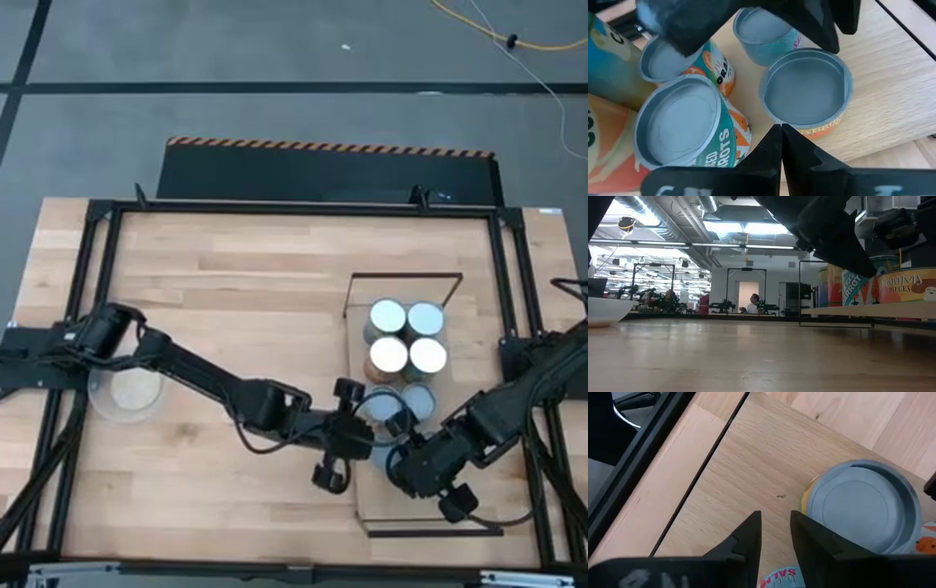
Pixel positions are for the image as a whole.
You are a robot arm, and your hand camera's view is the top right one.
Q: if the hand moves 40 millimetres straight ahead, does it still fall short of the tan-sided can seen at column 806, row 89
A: No
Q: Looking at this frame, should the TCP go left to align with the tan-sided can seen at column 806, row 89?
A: No
